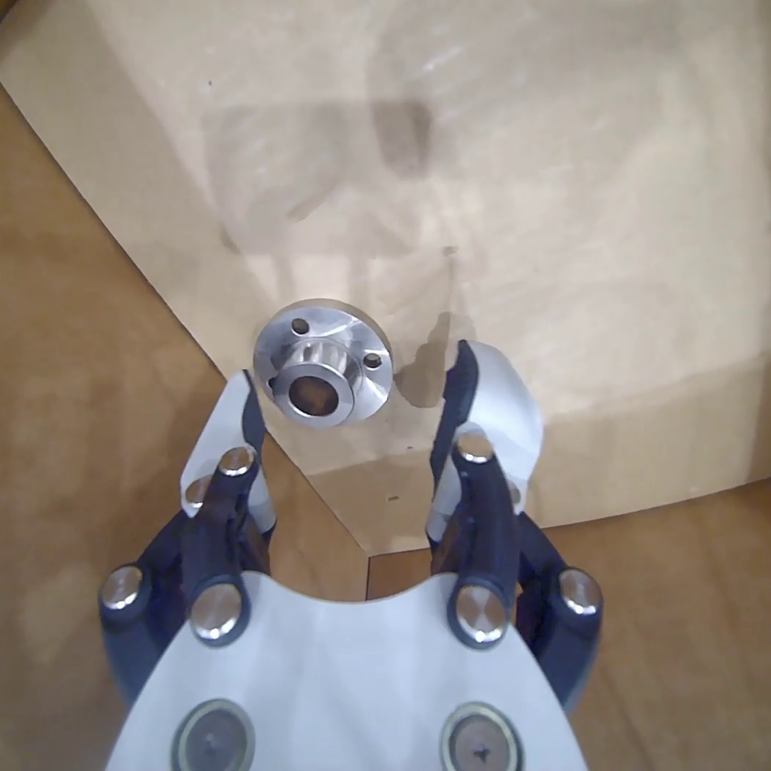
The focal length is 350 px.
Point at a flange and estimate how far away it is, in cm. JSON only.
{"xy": [322, 371], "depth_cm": 12.0}
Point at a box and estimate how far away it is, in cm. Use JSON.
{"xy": [18, 350], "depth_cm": 8.7}
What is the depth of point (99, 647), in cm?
8.0
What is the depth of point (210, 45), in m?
0.090
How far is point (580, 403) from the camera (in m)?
0.138
